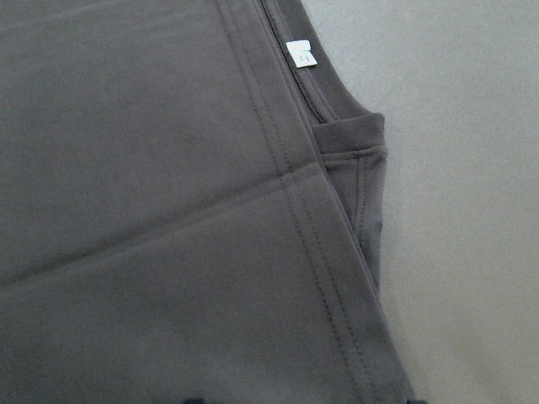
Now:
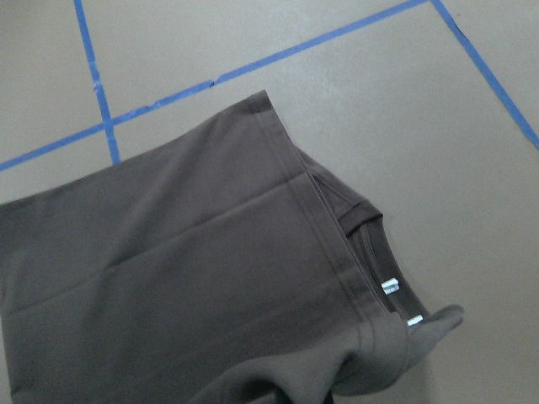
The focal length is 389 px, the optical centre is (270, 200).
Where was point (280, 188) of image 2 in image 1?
[230, 98]
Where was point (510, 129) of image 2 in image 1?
out of view
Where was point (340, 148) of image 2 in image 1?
[348, 53]
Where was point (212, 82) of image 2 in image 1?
out of view
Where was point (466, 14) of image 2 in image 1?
out of view
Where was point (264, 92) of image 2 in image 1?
out of view
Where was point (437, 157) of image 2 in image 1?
[514, 92]
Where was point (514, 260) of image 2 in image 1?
out of view
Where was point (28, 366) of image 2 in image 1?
out of view
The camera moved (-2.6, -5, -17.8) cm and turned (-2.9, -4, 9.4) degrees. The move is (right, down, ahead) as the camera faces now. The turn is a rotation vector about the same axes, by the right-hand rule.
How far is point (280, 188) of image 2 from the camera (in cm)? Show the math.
Same point in image 1: (230, 98)
Lens distortion: small
Corrected for the turn = (230, 98) rotated by (2.9, 4, -9.4) degrees = (239, 83)
Disparity in y = 83 - 188 = -105 px
Pixels from centre = 83 - 200 = -117 px
Depth = (focal length * move down - pixels from centre * move ahead) / disparity = (389 * (-5) - (-117) * (-17.8)) / (-105) = (-1945 - 2082.6) / (-105) = -4027.6 / (-105) = 38.4 cm
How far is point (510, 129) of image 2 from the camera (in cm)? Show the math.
Same point in image 1: out of view, so can't triangulate
Estimated depth ≈ 37.9 cm
